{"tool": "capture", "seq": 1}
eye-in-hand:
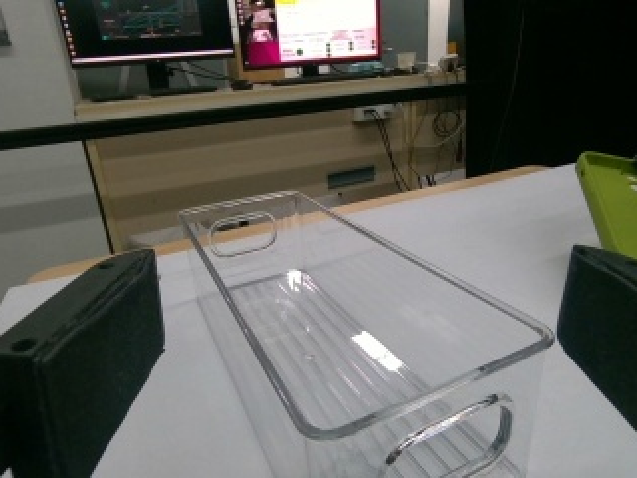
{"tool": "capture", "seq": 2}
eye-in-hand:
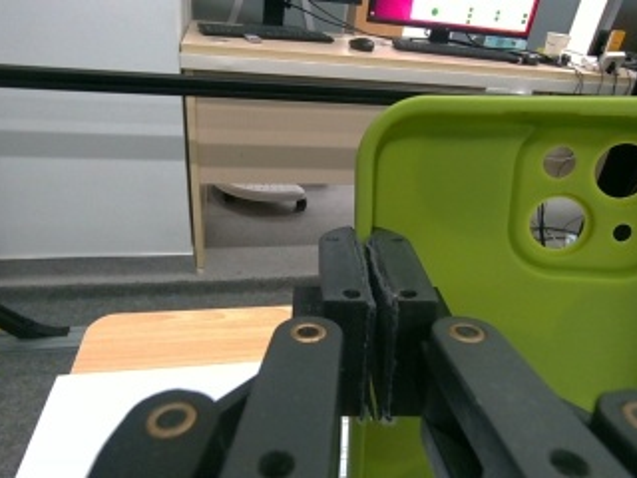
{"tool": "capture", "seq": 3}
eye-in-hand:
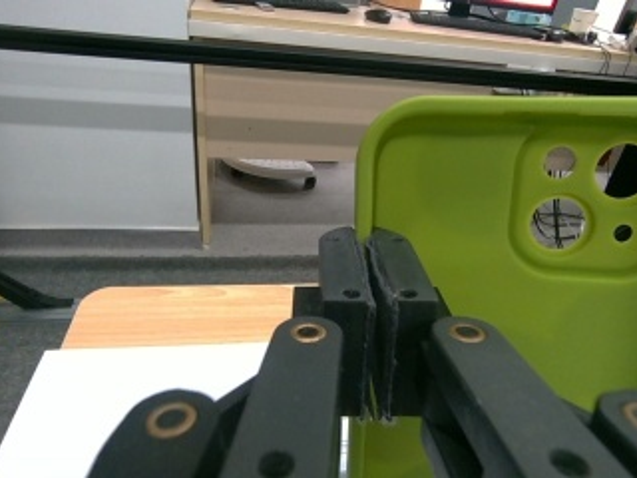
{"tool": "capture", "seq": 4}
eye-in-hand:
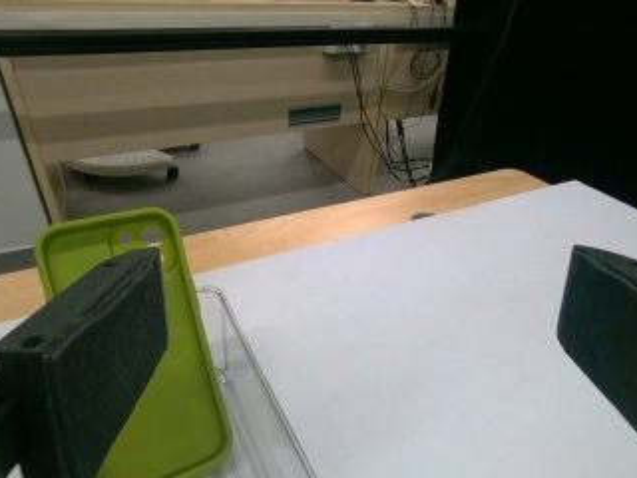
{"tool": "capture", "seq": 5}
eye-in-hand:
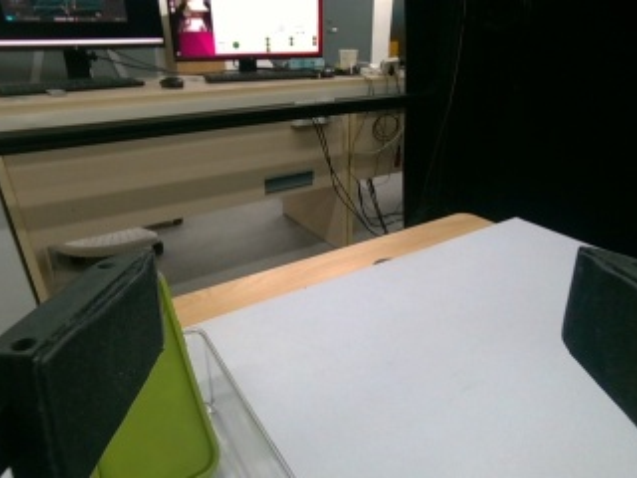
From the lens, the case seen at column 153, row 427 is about 285mm away.
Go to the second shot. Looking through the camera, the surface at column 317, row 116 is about 1347mm away.
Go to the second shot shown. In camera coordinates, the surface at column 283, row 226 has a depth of 1837mm.
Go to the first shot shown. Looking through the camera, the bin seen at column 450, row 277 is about 198mm away.
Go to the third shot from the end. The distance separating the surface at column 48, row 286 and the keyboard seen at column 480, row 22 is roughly 1628mm.
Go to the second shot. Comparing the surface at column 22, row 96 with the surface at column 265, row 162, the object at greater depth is the surface at column 265, row 162.
